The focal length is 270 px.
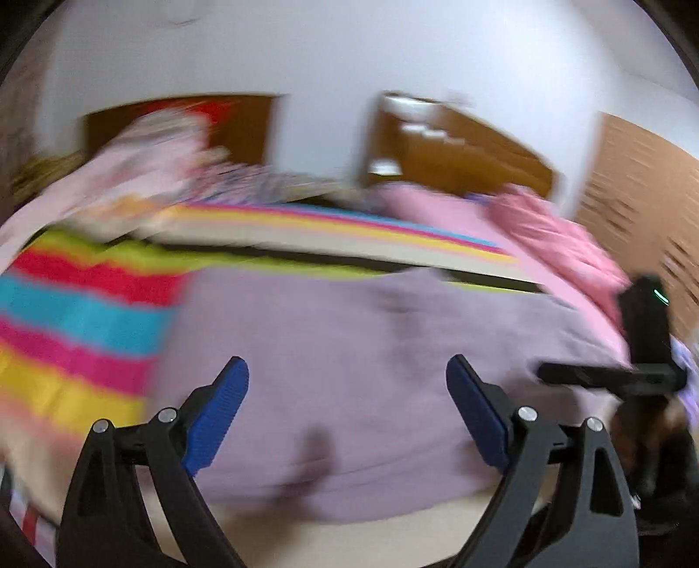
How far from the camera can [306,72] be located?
3.914ft

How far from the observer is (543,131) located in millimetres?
1579

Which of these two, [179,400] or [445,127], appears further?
[445,127]

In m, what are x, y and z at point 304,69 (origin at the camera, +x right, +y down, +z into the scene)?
(-0.252, -1.270, 1.179)

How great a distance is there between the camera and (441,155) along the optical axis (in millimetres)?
1491

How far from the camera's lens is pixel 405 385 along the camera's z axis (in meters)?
0.21

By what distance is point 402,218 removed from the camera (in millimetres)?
1171

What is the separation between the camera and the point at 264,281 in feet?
0.90

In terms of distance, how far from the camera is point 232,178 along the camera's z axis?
47.16 inches

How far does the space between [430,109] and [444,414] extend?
1754 millimetres

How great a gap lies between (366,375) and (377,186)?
4.867ft

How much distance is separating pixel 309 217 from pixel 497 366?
40.5cm

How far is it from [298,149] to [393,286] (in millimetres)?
1482

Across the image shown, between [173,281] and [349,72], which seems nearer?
[173,281]

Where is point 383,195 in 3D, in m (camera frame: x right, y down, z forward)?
(0.190, -0.492, 1.379)

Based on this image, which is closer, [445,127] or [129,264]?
[129,264]

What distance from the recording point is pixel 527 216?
111.1cm
